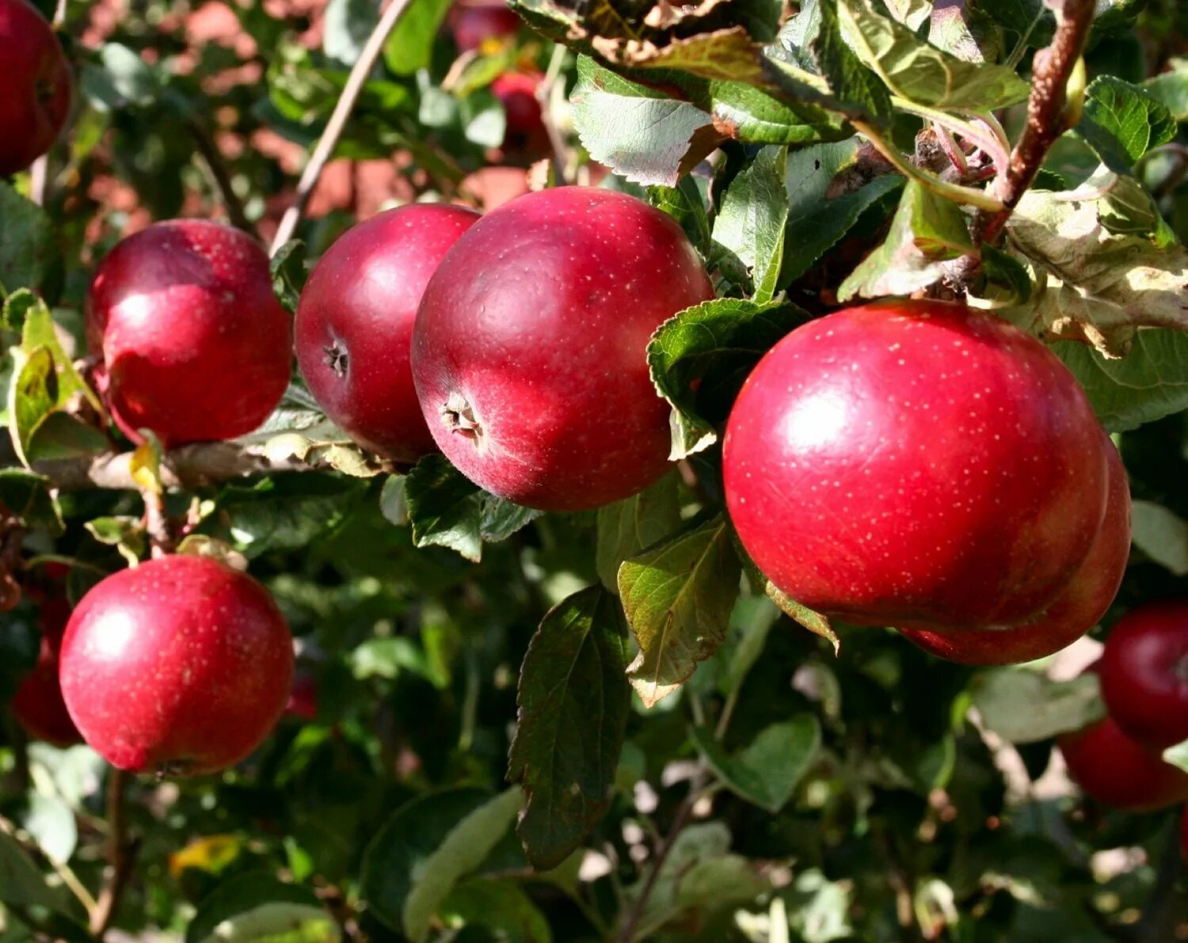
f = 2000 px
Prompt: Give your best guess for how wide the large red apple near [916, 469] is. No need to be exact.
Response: About 0.08m

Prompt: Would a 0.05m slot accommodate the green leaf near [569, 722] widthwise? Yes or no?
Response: Yes

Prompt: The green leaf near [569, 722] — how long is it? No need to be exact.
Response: About 0.07m

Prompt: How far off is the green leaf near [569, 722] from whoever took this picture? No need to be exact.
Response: About 0.49m

